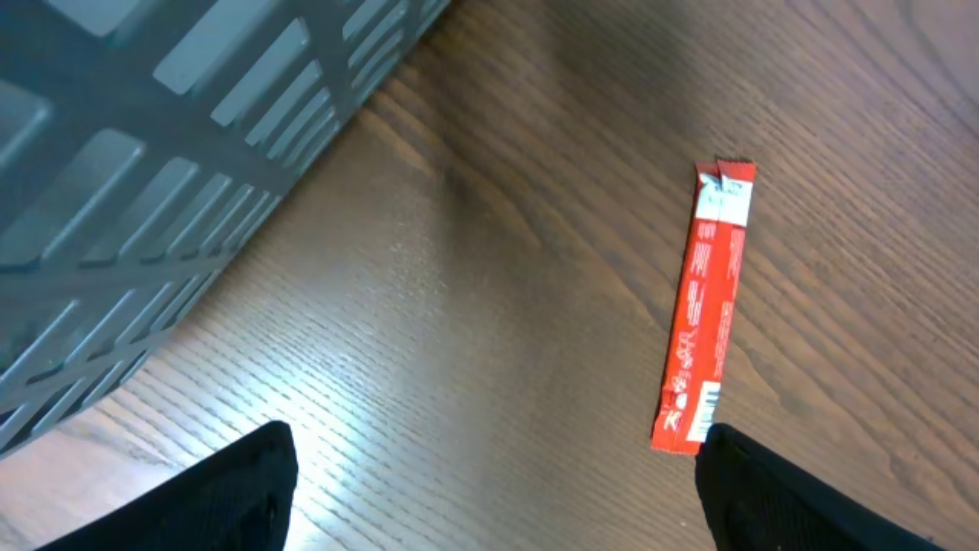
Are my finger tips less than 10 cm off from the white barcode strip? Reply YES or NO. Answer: NO
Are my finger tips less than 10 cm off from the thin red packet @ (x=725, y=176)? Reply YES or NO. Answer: NO
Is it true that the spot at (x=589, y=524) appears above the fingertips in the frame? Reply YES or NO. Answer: NO
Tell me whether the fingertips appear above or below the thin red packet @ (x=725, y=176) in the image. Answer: below
